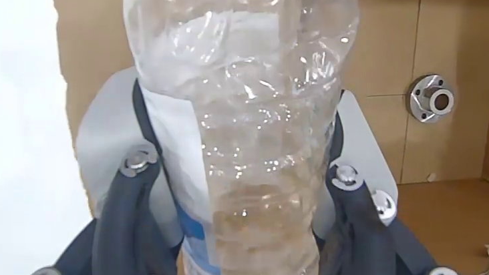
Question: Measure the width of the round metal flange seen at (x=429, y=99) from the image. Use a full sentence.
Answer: Side to side, the width of the round metal flange seen at (x=429, y=99) is about 4.9 cm.

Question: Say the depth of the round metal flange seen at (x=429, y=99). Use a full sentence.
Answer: From the lens, the round metal flange seen at (x=429, y=99) is about 32.3 cm away.

